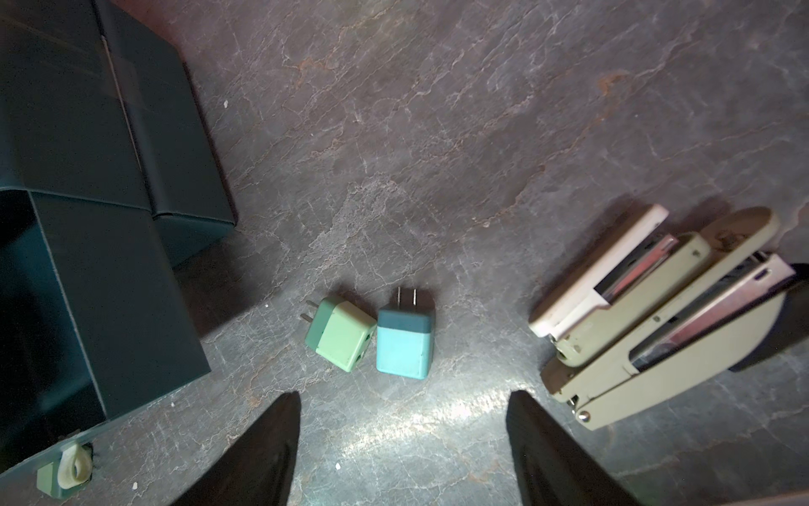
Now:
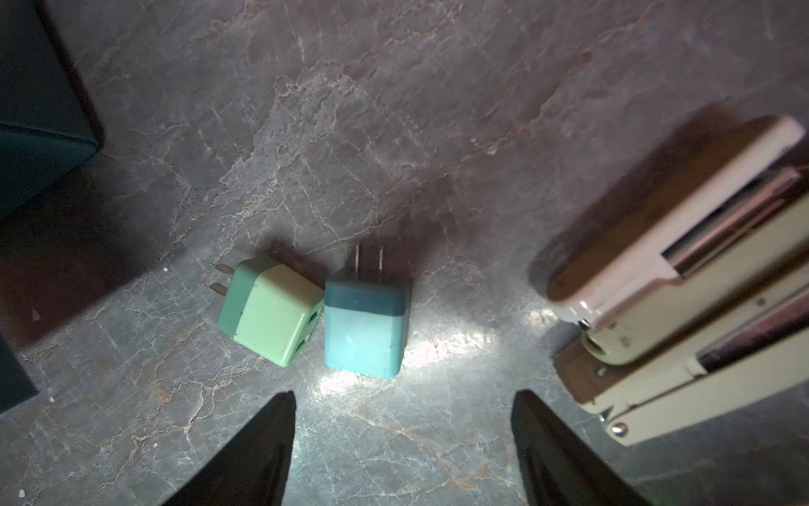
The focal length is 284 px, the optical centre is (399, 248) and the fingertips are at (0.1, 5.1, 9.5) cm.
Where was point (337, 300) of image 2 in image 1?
[386, 322]
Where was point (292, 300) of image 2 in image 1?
[356, 322]
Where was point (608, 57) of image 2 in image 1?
[555, 167]
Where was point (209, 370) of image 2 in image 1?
[289, 381]
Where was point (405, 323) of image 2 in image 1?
[432, 341]
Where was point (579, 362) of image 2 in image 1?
[558, 372]
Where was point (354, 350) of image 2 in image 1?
[396, 358]
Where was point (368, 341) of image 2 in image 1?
[406, 351]
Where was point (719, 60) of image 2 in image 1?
[626, 168]
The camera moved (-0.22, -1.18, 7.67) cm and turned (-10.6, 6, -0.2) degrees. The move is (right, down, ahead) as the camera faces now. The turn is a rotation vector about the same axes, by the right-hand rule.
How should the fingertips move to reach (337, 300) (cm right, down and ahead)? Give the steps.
Same point in image 1: (386, 322)
Lens distortion: small, but non-square pixels can throw off triangulation
Depth ≈ 13.9 cm
Right of the camera ≈ -3.1 cm
Down from the camera ≈ 2.4 cm
From the fingertips = (right, down, depth) − fingertips = (-3.1, 2.4, 13.9) − (0.1, 5.1, 9.5) = (-3.2, -2.7, 4.4) cm
Would closing now pinch that exact spot? no
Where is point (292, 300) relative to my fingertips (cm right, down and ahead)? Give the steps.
Same point in image 1: (356, 322)
Lens distortion: small
Corrected for the turn = (356, 322) rotated by (10.6, -6, 0.2) degrees = (327, 269)
Shift in x = 327 − 292 = 35 px
Pixels from centre = 327 − 399 = -72 px
Depth = (focal length × move right − pixels from centre × move ahead) / shift = (284 × (-0.22) − (-72) × 7.67) / 35 = (-62.48 − (-552.24)) / 35 = 489.76 / 35 = 14.0 cm
Right of the camera ≈ -5.3 cm
Down from the camera ≈ 2.4 cm
From the fingertips = (right, down, depth) − fingertips = (-5.3, 2.4, 14.0) − (0.1, 5.1, 9.5) = (-5.4, -2.7, 4.5) cm
Would closing now pinch that exact spot? no
